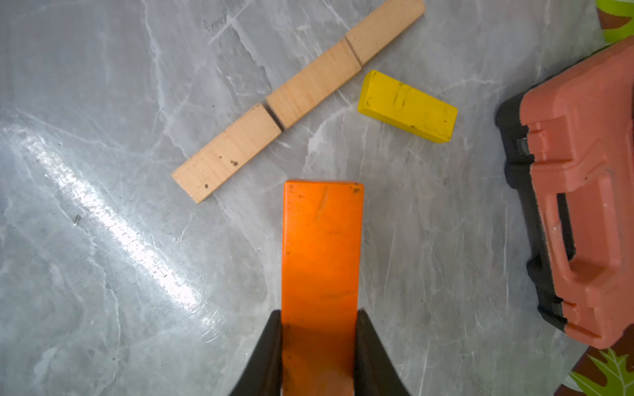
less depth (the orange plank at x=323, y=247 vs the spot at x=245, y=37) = orange plank at x=323, y=247
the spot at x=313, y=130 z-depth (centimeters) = 18.3
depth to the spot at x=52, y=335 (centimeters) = 14.7
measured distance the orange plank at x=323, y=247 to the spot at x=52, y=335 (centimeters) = 20.1
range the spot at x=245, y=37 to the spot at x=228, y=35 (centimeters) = 1.2
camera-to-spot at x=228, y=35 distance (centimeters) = 15.9
